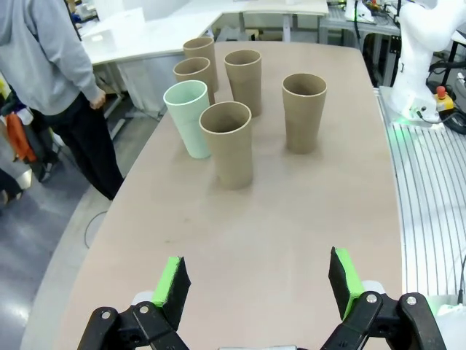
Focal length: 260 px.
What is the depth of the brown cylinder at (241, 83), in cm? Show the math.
Actual size ≈ 7.3 cm
Opposite edges: (230, 83), (261, 83)
Apparent size = 261 − 230 = 31 px
Depth = focal length × actual size ÷ apparent size = 260 × 7.3 ÷ 31 = 61.2 cm
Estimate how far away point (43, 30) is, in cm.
62.7
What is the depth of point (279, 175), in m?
0.541
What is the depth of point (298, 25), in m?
3.295
